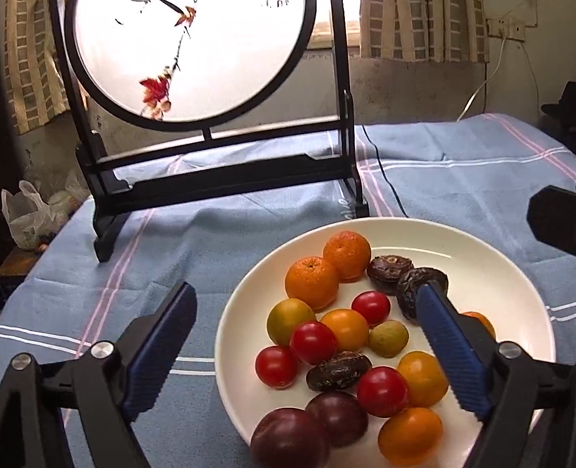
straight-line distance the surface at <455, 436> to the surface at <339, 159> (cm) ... 33.0
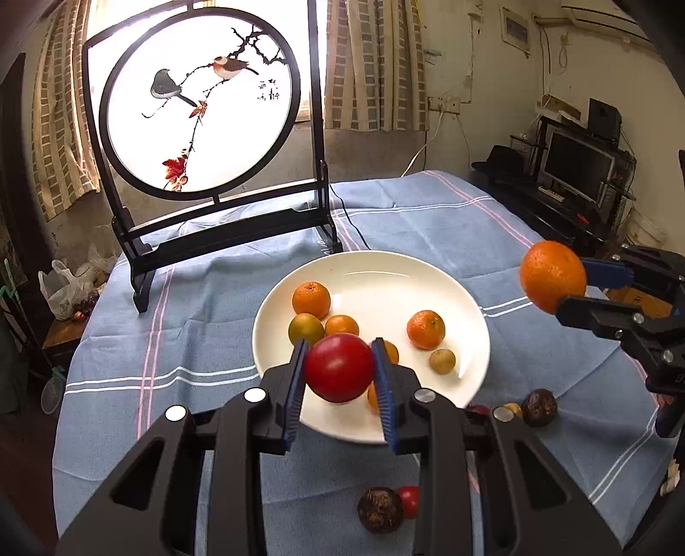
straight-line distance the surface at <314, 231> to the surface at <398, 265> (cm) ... 18.8
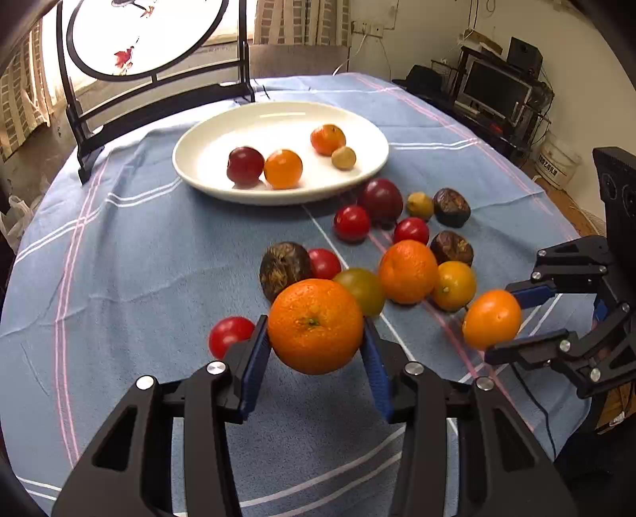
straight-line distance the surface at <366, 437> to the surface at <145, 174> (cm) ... 37.1
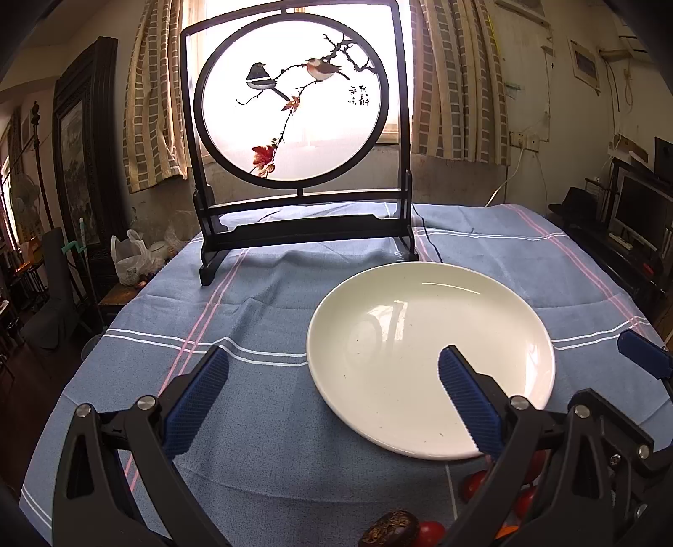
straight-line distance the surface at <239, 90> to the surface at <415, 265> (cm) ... 36.5
